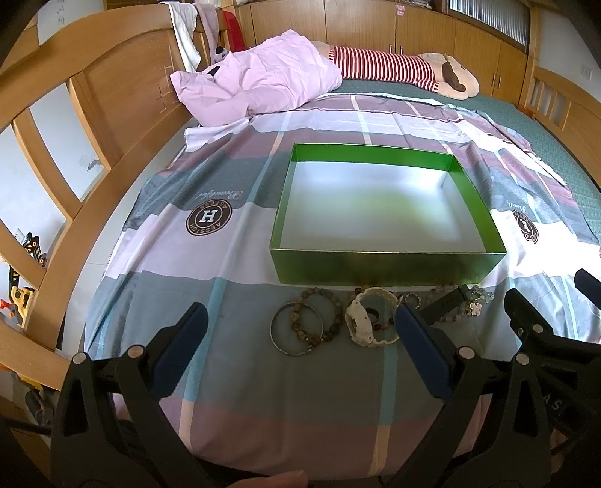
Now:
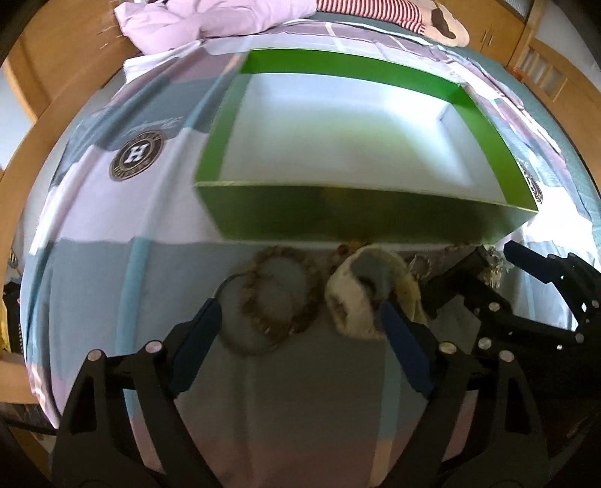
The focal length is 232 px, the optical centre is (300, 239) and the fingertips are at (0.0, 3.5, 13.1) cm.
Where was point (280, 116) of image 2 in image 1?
[316, 194]
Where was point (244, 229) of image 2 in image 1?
[296, 276]
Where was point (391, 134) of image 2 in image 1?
[399, 206]
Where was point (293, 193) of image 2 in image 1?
[327, 256]
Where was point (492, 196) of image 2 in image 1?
[473, 247]
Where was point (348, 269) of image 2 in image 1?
[358, 302]
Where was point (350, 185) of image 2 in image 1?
[365, 250]
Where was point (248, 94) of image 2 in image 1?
[294, 178]
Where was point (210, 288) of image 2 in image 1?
[270, 313]
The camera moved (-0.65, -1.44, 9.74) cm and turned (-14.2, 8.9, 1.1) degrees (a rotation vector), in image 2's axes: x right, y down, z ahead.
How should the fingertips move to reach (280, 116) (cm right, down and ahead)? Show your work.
In image 1: (316, 194)
Lens distortion: too large to triangulate
Estimated depth ≈ 23.6 cm
Right of the camera ≈ -2.3 cm
Down from the camera ≈ -14.0 cm
From the fingertips = (right, down, depth) - fingertips = (-2.3, -14.0, 23.6) - (0.0, 3.5, 13.1) = (-2.3, -17.5, 10.5) cm
Between the fingers? no
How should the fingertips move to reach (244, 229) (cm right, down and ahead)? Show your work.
In image 1: (296, 276)
Lens distortion: small
Without the rotation = (296, 276) rotated by (14.2, -8.9, -1.1) degrees = (260, 219)
Disparity in x = 260 - 244 = 16 px
Pixels from centre = 260 - 300 = -40 px
Depth = (focal length * move right - pixels from centre * move ahead) / disparity = (232 * (-0.65) - (-40) * 9.74) / 16 = (-150.8 - (-389.6)) / 16 = 238.8 / 16 = 14.9 cm
Right of the camera = (x - centre x) * depth / focal length = (244 - 300) * 14.9 / 232 = -3.6 cm
Down from the camera = (y - centre y) * depth / focal length = (229 - 239) * 14.9 / 232 = -0.6 cm
From the fingertips = (right, down, depth) - fingertips = (-3.6, -0.6, 14.9) - (0.0, 3.5, 13.1) = (-3.6, -4.1, 1.8) cm
Between the fingers? no
